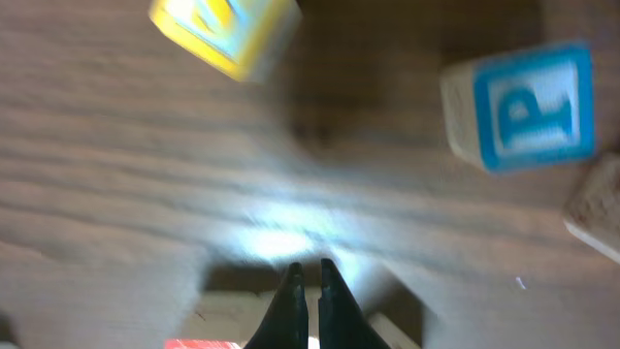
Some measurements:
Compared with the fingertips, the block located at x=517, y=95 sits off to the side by 59mm to the right.
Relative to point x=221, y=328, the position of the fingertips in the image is higher.
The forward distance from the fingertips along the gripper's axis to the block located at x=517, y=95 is 19mm.
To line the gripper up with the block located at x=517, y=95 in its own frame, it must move 51mm up.
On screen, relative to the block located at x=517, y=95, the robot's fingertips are lower.
